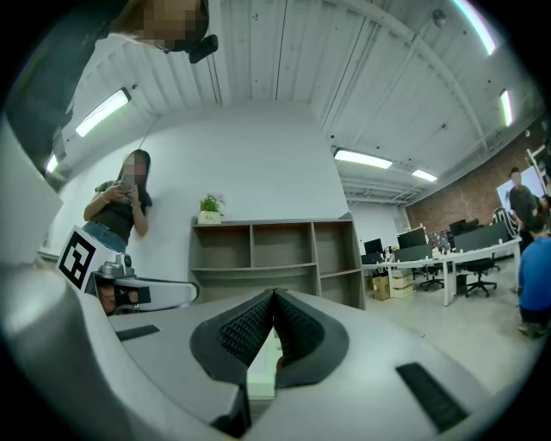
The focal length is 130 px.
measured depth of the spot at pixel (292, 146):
102.4 cm
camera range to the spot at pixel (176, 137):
97.8 cm
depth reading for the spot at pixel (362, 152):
179.2 cm
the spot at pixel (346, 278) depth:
70.5 cm
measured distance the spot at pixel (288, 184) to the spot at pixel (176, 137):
125.3 cm
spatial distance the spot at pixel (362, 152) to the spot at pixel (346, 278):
211.5 cm
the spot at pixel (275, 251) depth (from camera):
73.6 cm
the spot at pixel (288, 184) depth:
88.8 cm
